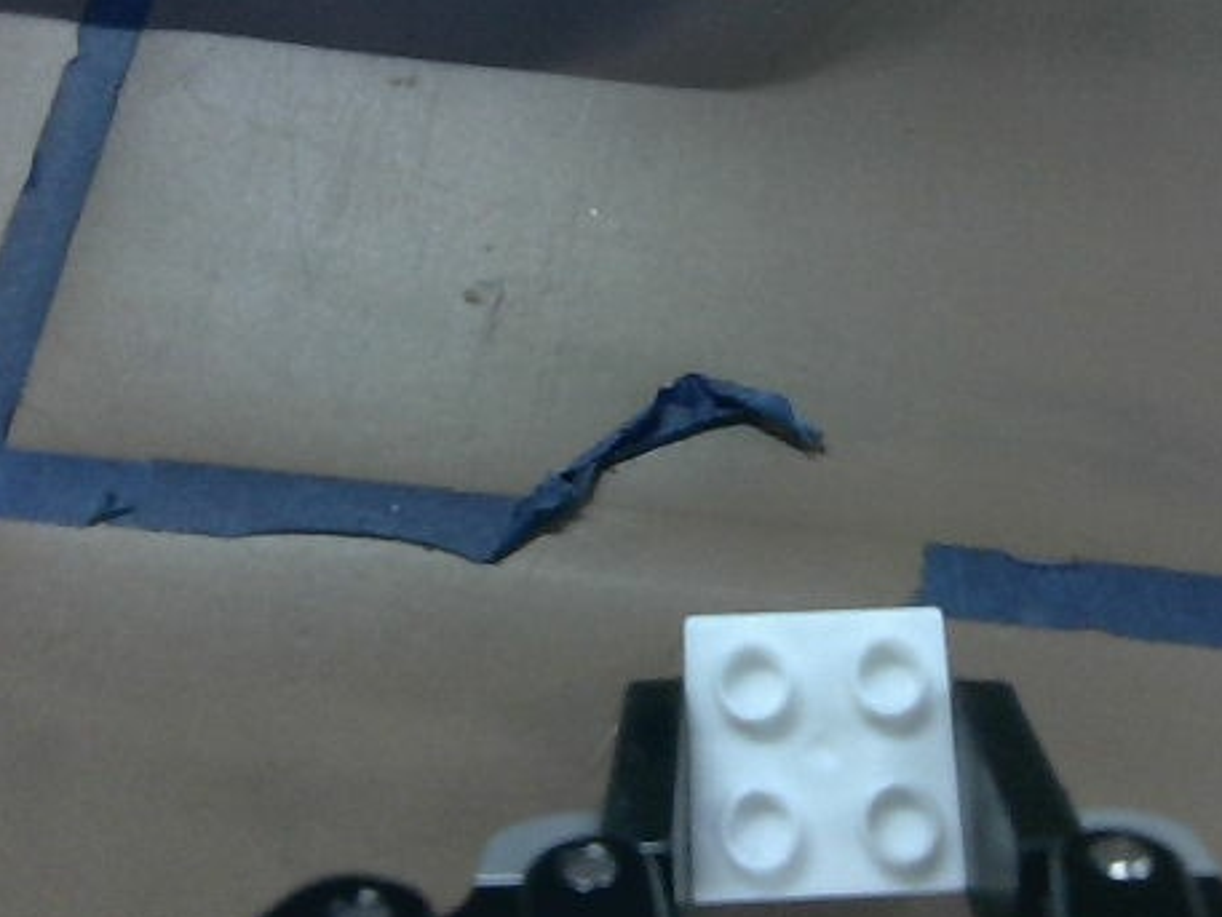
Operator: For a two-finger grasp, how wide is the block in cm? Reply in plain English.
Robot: 3.1 centimeters wide.
